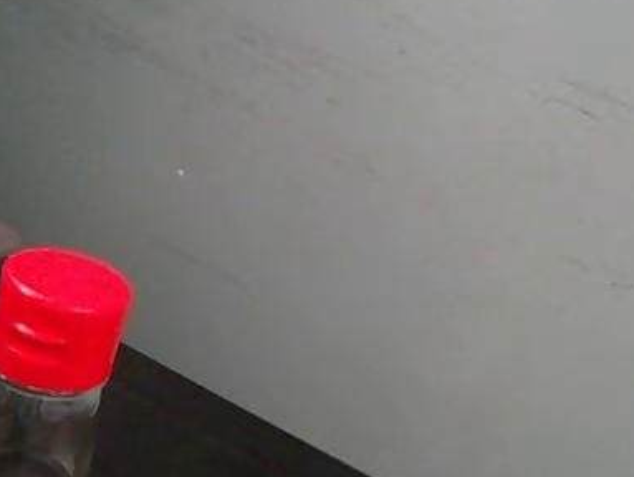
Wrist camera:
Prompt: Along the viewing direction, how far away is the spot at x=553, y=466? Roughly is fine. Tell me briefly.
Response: The depth at the spot at x=553, y=466 is 69 centimetres.

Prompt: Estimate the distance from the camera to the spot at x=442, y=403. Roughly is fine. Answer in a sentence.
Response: From where the picture was taken, the spot at x=442, y=403 is about 71 centimetres away.

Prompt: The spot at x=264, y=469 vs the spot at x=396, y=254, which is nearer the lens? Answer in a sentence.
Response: Comparing the spot at x=264, y=469 with the spot at x=396, y=254, the nearer to the camera is the spot at x=264, y=469.

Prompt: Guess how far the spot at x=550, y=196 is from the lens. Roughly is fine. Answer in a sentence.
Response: Measured from the camera, the spot at x=550, y=196 is 64 centimetres away.

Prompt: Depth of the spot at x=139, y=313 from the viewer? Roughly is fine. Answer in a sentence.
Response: Along the camera's viewing axis, the spot at x=139, y=313 is 79 centimetres out.

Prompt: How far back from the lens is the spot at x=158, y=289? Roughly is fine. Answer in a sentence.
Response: Measured from the camera, the spot at x=158, y=289 is 77 centimetres away.

